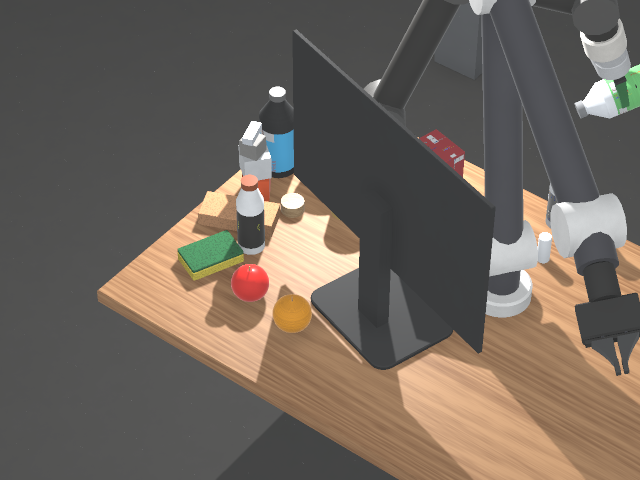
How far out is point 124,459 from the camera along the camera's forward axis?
389.8 centimetres

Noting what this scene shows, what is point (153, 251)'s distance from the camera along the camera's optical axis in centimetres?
331.4

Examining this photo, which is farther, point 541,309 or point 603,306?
point 541,309

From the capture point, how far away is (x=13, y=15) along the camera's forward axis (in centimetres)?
498.7

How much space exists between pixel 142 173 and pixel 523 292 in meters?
1.577

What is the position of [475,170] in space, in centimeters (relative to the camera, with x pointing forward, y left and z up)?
(347.0, -29.2, 13.1)

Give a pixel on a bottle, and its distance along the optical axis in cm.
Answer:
[278,132], 337.4 cm

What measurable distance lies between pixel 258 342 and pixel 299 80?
45.3cm

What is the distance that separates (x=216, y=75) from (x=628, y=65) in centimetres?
181.7

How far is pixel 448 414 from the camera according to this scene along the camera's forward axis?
119.81 inches

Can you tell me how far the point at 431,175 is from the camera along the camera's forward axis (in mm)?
2841

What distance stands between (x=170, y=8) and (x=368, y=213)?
213.6 cm

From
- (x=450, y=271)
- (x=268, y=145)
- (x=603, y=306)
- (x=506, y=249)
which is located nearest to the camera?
(x=603, y=306)

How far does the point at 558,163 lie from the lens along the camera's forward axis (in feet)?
9.144

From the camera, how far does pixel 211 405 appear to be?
157.66 inches

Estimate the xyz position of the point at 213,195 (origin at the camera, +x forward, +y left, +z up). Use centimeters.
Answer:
(337.8, 19.5, 8.1)

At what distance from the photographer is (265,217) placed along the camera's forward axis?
3.337 meters

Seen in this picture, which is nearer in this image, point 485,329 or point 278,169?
point 485,329
